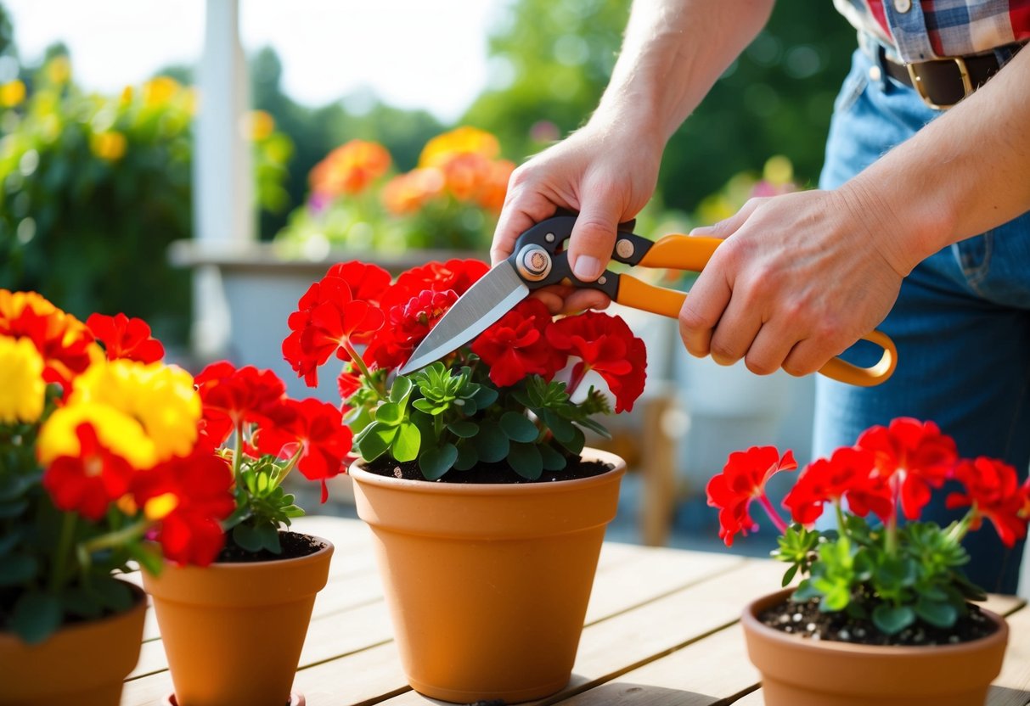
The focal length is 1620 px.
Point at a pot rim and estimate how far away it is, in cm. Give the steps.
Location: (496, 486)
Edge pixels: (347, 473), (625, 469)
Apparent span = √((625 - 347)² + (473 - 469)²) = 278 px
Physical span ≈ 13.7 cm
Depth = focal length · physical span / apparent span = 1620 · 13.7 / 278 = 79.8 cm
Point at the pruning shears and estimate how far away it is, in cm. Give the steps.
Location: (627, 290)
Edge pixels: (478, 282), (890, 339)
Apparent span = √((890 - 478)² + (339 - 282)²) = 416 px
Physical span ≈ 22.6 cm
Depth = focal length · physical span / apparent span = 1620 · 22.6 / 416 = 88.0 cm
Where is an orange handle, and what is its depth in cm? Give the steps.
Location: (831, 370)
Edge pixels: (619, 287), (893, 372)
Apparent span = √((893 - 619)² + (372 - 287)²) = 287 px
Physical span ≈ 15.8 cm
Depth = focal length · physical span / apparent span = 1620 · 15.8 / 287 = 89.2 cm
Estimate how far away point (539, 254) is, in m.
0.881
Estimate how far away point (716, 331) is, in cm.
86.8
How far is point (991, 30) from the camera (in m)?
0.923
